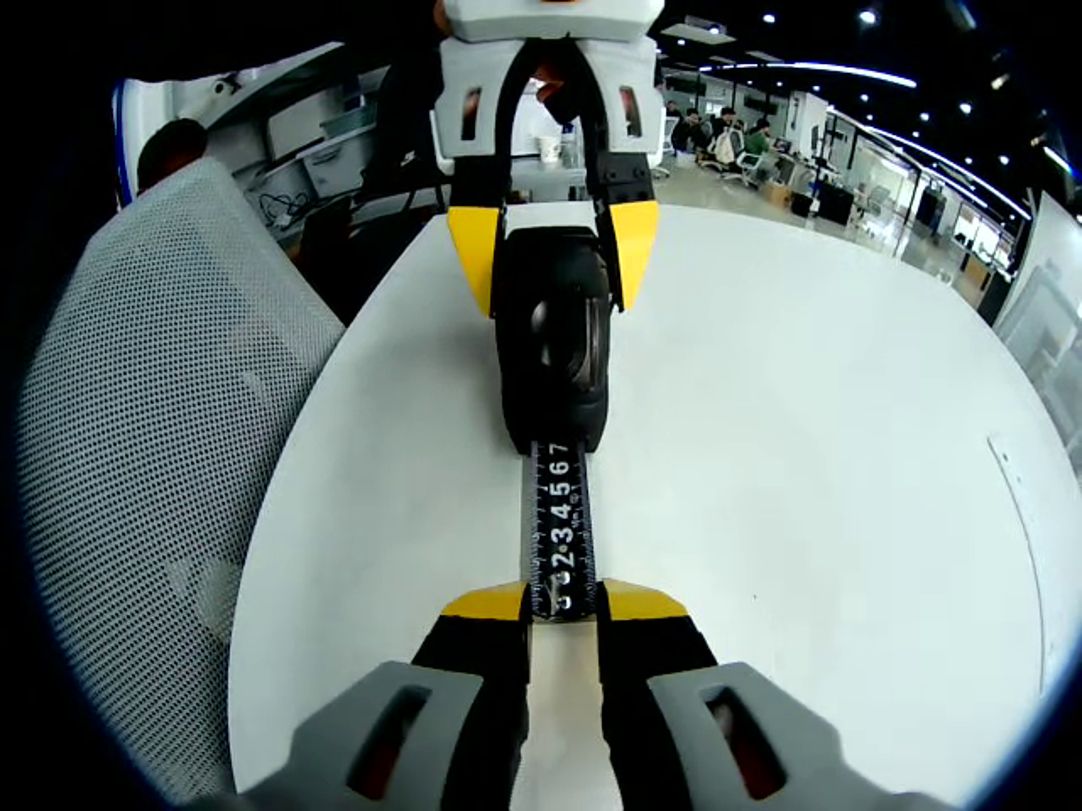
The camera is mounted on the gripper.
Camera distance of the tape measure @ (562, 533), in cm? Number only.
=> 12.4
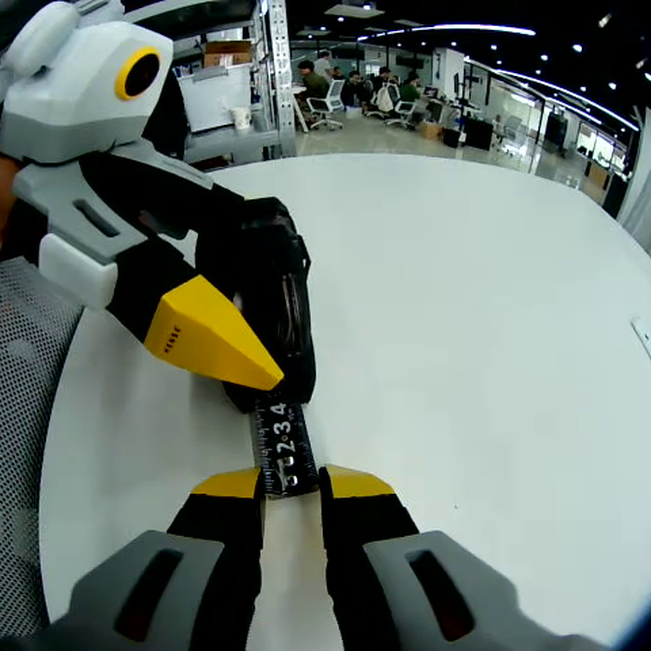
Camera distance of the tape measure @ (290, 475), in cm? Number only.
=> 10.8
